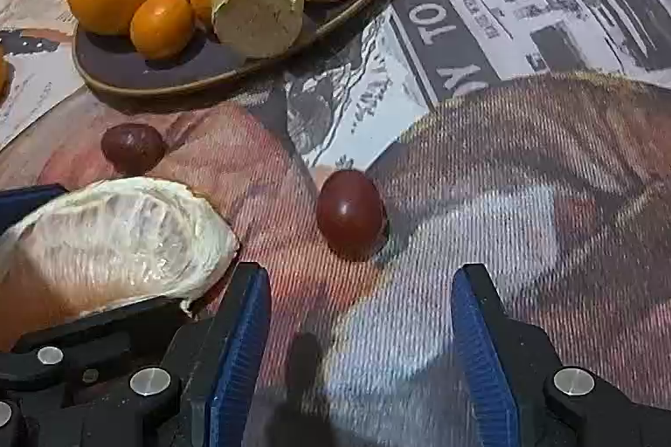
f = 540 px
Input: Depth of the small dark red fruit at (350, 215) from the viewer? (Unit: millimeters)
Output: about 155mm
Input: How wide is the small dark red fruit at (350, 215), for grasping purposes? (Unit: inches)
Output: about 0.8in
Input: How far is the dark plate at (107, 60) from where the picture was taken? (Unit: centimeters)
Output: about 26.0cm
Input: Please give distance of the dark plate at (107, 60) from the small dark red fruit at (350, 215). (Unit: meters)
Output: about 0.179m
